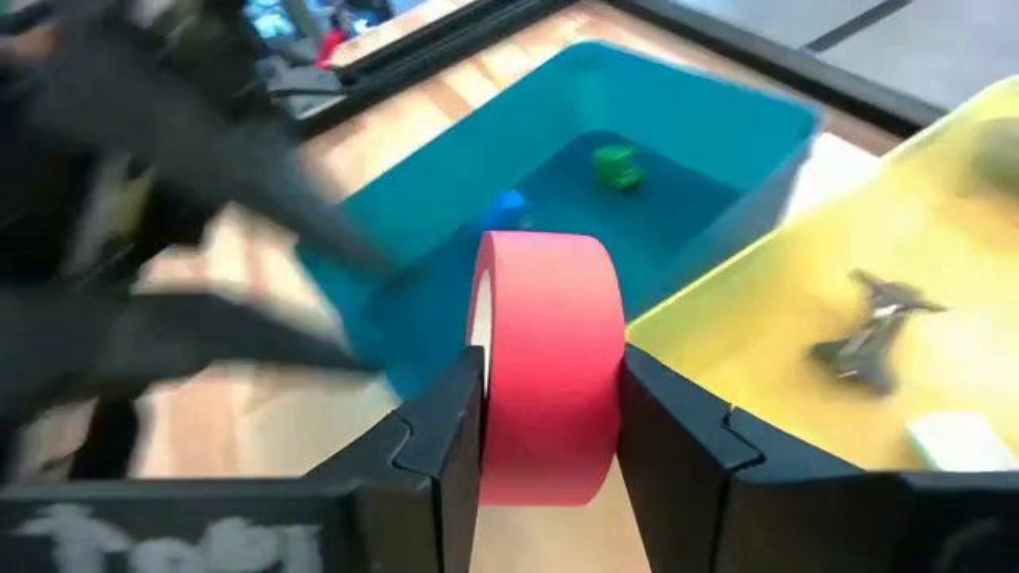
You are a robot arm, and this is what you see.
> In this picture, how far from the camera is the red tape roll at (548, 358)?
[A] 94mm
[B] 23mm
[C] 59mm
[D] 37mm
[A] 94mm
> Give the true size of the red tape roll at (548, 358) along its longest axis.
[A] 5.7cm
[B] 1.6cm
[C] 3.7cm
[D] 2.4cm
[A] 5.7cm
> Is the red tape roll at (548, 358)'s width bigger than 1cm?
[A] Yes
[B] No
[A] Yes
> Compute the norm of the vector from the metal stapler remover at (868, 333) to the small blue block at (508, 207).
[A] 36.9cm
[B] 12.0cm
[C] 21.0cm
[C] 21.0cm
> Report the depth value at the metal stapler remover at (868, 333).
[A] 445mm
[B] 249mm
[B] 249mm
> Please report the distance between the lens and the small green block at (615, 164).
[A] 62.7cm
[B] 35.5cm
[B] 35.5cm
